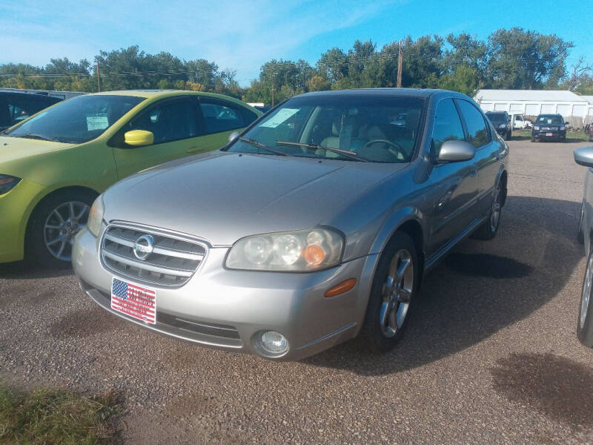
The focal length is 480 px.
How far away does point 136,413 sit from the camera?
7.54 feet

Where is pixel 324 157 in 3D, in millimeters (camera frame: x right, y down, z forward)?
(191, -446, 3295)

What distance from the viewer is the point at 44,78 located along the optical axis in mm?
68062

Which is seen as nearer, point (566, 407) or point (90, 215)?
point (566, 407)

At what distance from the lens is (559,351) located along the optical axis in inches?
116

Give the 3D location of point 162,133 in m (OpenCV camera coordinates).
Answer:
(-1.39, -0.92, 4.98)

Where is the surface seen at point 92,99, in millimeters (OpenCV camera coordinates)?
(-2199, -1329, 5160)

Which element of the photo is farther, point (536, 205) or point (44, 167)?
point (536, 205)

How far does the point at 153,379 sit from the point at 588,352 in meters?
2.58

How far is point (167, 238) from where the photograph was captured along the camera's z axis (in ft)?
7.80

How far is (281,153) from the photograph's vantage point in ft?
11.3

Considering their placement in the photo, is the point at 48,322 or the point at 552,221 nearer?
the point at 48,322

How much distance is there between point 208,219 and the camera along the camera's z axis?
2.36 meters

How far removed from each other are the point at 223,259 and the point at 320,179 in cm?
86

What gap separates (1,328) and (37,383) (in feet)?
2.77

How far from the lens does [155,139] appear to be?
489 cm

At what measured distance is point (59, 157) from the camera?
13.4 feet

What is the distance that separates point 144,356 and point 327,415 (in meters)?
1.17

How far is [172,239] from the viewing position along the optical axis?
93.2 inches

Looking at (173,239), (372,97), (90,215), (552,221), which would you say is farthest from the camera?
(552,221)

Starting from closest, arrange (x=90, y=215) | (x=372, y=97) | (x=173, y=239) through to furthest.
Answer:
1. (x=173, y=239)
2. (x=90, y=215)
3. (x=372, y=97)

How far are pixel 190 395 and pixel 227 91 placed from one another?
65.4 m

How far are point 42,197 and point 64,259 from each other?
58 cm
